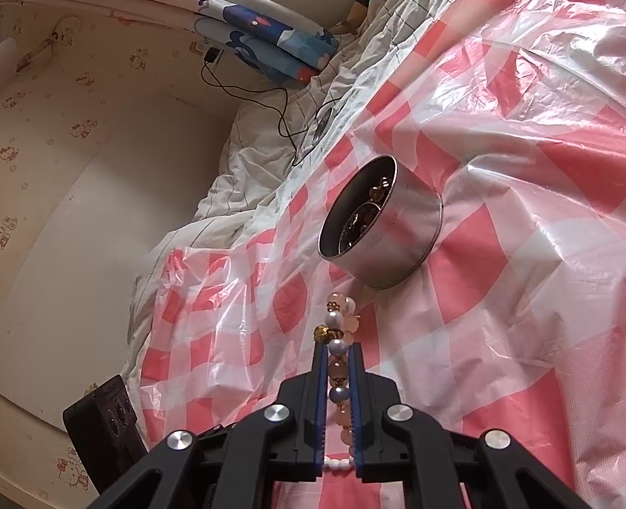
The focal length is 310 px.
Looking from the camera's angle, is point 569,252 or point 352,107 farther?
point 352,107

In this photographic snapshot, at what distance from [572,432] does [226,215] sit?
742 millimetres

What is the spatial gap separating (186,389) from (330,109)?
2.109ft

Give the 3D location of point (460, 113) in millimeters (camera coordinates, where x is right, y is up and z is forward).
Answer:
(114, 115, 210)

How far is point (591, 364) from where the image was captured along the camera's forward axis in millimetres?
69

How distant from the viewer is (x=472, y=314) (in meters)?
0.141

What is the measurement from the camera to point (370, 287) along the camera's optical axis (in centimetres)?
25.2

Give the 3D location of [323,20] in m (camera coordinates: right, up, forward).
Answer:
(0.016, 0.791, 0.831)

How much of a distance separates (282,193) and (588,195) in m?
0.717

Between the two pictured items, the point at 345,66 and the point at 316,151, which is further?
the point at 345,66

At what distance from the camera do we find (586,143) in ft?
0.334

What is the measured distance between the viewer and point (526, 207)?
0.131m

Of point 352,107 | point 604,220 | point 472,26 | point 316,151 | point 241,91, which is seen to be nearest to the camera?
point 604,220

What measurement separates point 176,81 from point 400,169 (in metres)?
1.355

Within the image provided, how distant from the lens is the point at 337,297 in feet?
0.467

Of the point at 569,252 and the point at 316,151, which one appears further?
the point at 316,151

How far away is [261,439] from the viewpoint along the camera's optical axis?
65mm

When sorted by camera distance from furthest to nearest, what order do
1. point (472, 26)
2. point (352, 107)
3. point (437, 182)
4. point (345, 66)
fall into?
point (345, 66)
point (352, 107)
point (472, 26)
point (437, 182)

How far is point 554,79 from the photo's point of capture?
13.0 cm

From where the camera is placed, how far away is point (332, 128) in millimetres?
609

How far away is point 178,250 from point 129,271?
0.383 meters

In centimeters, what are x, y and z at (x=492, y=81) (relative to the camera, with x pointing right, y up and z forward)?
(14.0, 14.3, 19.3)

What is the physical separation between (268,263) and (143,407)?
33.0 cm
